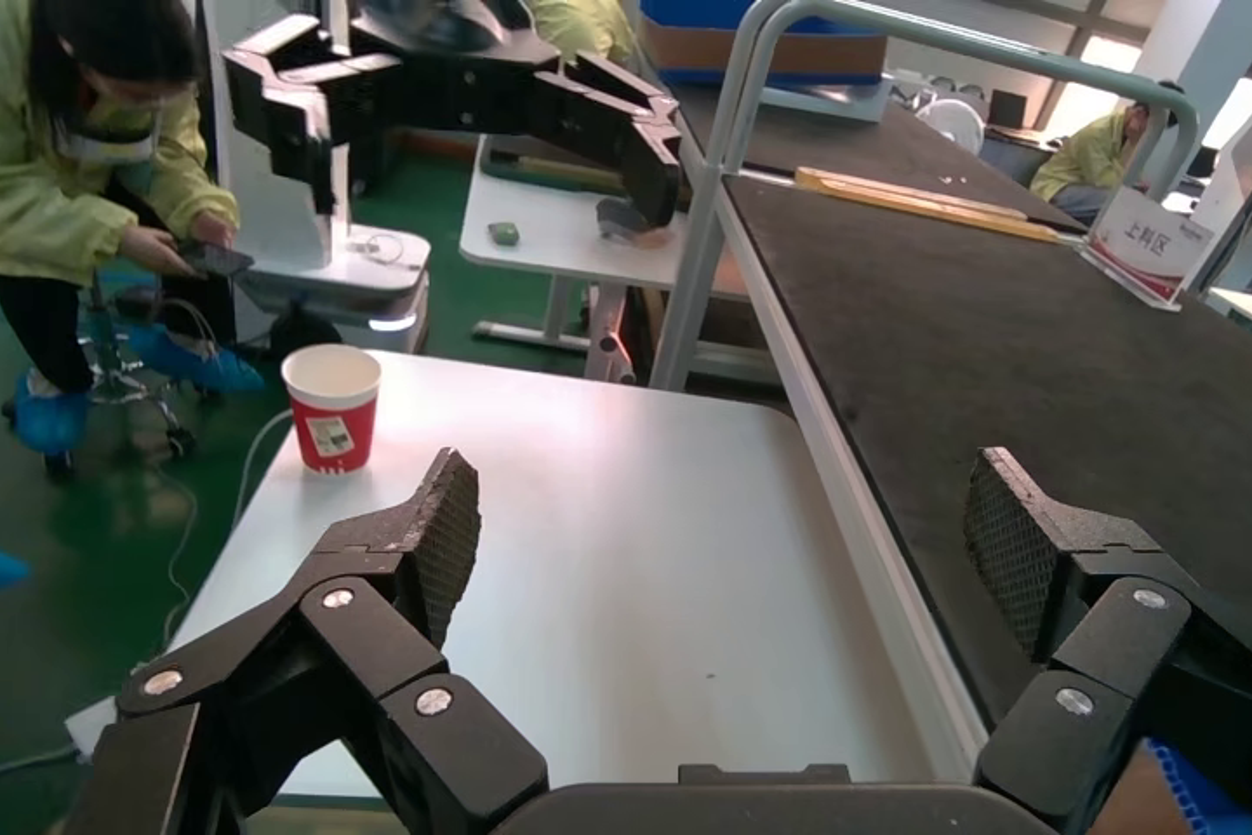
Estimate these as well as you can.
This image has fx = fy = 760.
Based on the photo, the length of the paper cup is estimated at 119 mm.
From the lens, the paper cup is about 679 mm away.
From the image, the width of the paper cup is estimated at 68 mm.
